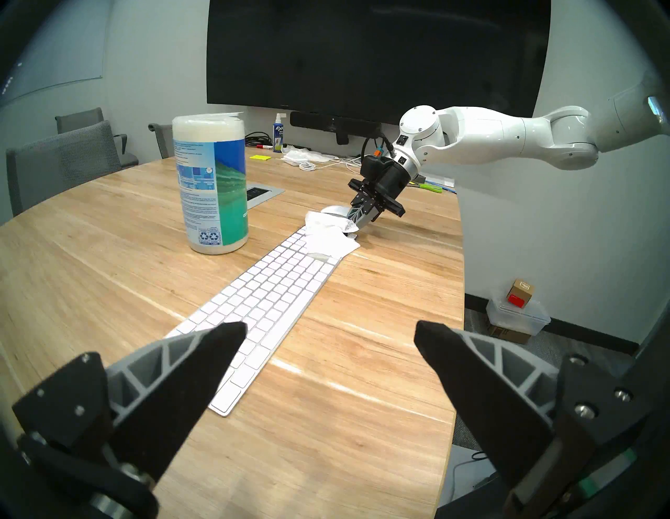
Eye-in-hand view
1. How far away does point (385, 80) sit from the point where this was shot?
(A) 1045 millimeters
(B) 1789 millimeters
(A) 1045 millimeters
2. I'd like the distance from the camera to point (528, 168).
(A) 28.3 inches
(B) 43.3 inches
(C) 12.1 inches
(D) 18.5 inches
(B) 43.3 inches
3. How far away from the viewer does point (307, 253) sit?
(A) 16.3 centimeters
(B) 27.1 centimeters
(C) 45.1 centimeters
(C) 45.1 centimeters
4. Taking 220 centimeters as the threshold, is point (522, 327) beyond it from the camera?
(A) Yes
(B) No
(B) No
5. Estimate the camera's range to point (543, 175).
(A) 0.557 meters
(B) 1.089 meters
(B) 1.089 meters
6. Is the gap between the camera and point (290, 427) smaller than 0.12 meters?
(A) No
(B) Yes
(A) No
